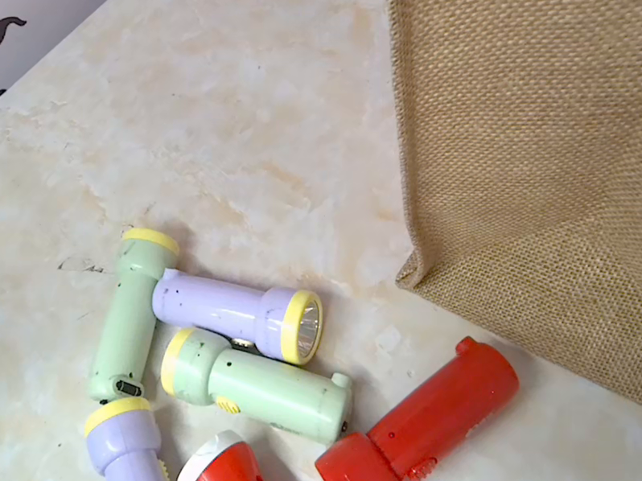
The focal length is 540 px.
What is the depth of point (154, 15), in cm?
61.0
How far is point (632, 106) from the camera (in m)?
0.203
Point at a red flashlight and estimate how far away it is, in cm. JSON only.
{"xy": [377, 462], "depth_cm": 29.3}
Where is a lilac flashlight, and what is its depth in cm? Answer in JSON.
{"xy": [275, 321], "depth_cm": 34.6}
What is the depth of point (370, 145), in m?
0.443
